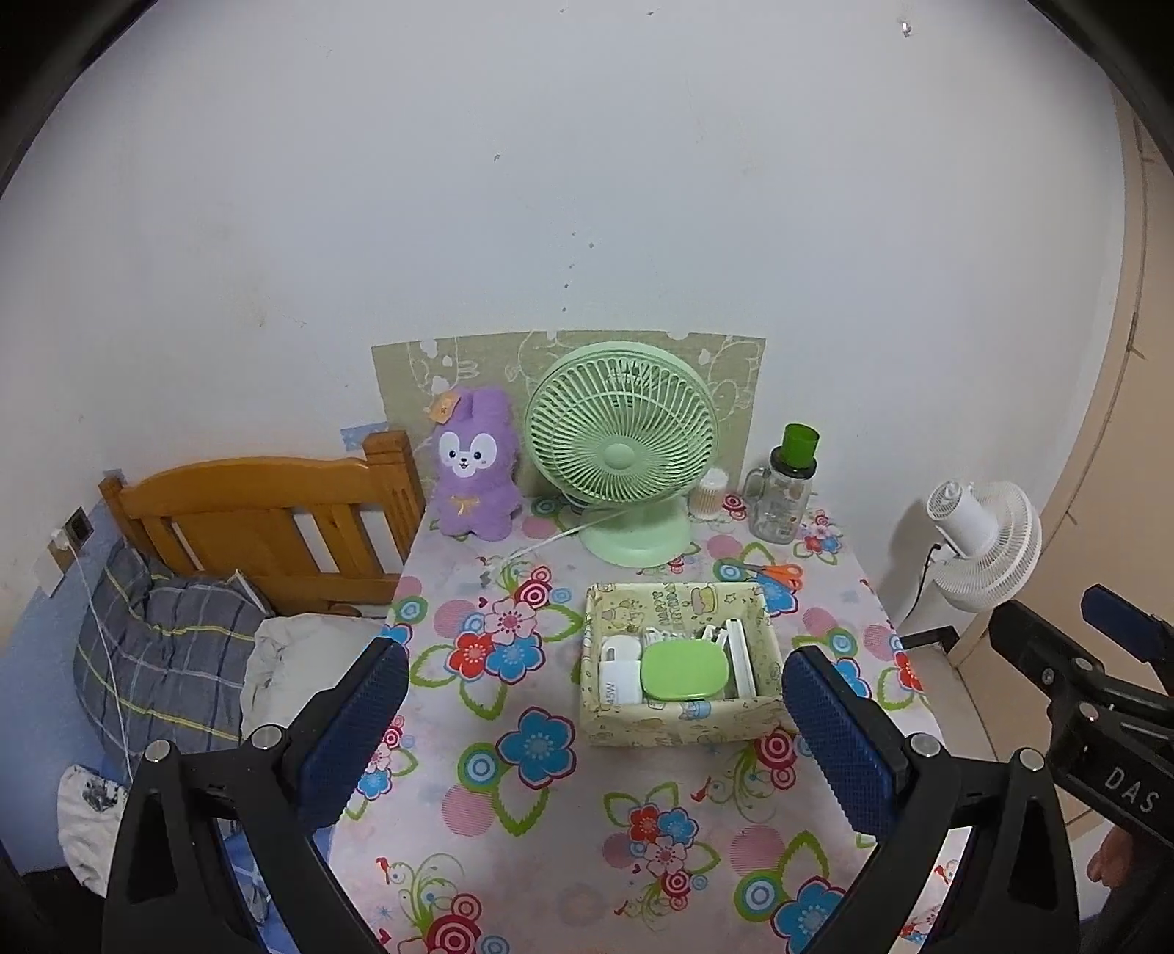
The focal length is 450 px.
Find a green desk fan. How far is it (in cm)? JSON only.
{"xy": [621, 422], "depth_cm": 44.8}
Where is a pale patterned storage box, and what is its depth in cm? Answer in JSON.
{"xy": [617, 607], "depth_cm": 50.2}
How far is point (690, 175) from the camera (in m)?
0.459
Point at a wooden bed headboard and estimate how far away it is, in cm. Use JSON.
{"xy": [234, 508], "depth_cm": 70.4}
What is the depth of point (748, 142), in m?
0.422
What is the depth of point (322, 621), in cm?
62.5
